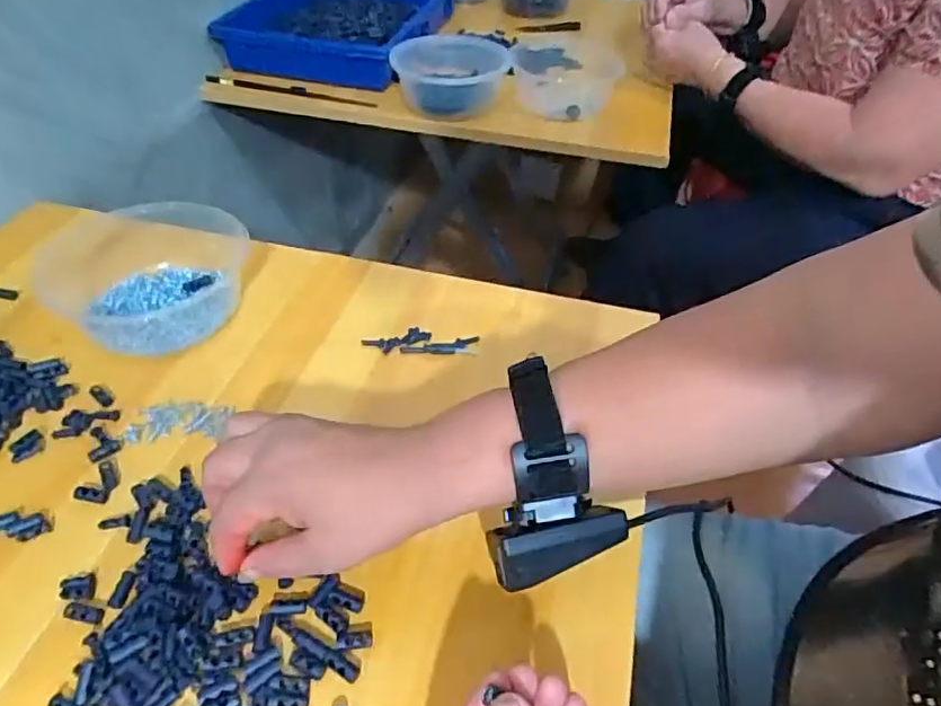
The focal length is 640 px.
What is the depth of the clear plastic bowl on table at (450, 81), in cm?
80.2
